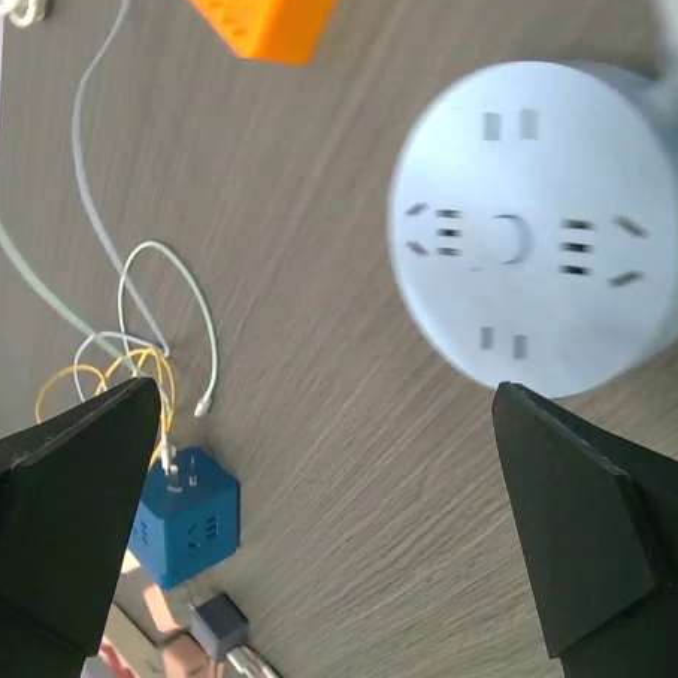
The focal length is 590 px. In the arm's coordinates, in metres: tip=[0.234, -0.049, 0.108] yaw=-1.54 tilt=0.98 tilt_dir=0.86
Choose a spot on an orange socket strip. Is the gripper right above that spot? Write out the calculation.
Orange socket strip: pixel (266, 6)
Going straight down, the gripper lands at: (477, 337)
Offset right in the image ≈ -0.106 m
Offset up in the image ≈ 0.114 m
Image right, in the arm's axes = (cos(yaw), sin(yaw)) = (cos(-1.54), sin(-1.54)) = (0.031, -1.000)
Image up, in the arm's axes = (-sin(yaw), cos(yaw)) = (1.000, 0.031)
Move = offset right * image right + offset up * image up = -0.106 * (0.031, -1.000) + 0.114 * (1.000, 0.031) = (0.111, 0.110) m
New position = tip + move = (0.234, -0.049) + (0.111, 0.110) = (0.345, 0.061) m
Distance to move = sqrt(0.111^2 + 0.110^2) = 0.156 m
Lined up (within 0.02 m)? 0.156 >= 0.02, so no
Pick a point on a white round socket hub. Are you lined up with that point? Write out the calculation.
White round socket hub: pixel (559, 233)
Going straight down, the gripper lands at: (477, 337)
Offset right in the image ≈ 0.026 m
Offset up in the image ≈ 0.037 m
Image right, in the arm's axes = (cos(yaw), sin(yaw)) = (cos(-1.54), sin(-1.54)) = (0.031, -1.000)
Image up, in the arm's axes = (-sin(yaw), cos(yaw)) = (1.000, 0.031)
Move = offset right * image right + offset up * image up = 0.026 * (0.031, -1.000) + 0.037 * (1.000, 0.031) = (0.038, -0.025) m
New position = tip + move = (0.234, -0.049) + (0.038, -0.025) = (0.272, -0.074) m
Distance to move = sqrt(0.038^2 + (-0.025)^2) = 0.045 m
Lined up (within 0.02 m)? 0.045 >= 0.02, so no
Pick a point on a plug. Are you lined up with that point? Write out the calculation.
Plug: pixel (187, 521)
Going straight down, the gripper lands at: (477, 337)
Offset right in the image ≈ -0.191 m
Offset up in the image ≈ -0.165 m
Image right, in the arm's axes = (cos(yaw), sin(yaw)) = (cos(-1.54), sin(-1.54)) = (0.031, -1.000)
Image up, in the arm's axes = (-sin(yaw), cos(yaw)) = (1.000, 0.031)
Move = offset right * image right + offset up * image up = -0.191 * (0.031, -1.000) + (-0.165) * (1.000, 0.031) = (-0.171, 0.186) m
New position = tip + move = (0.234, -0.049) + (-0.171, 0.186) = (0.063, 0.137) m
Distance to move = sqrt((-0.171)^2 + 0.186^2) = 0.253 m
Lined up (within 0.02 m)? 0.253 >= 0.02, so no
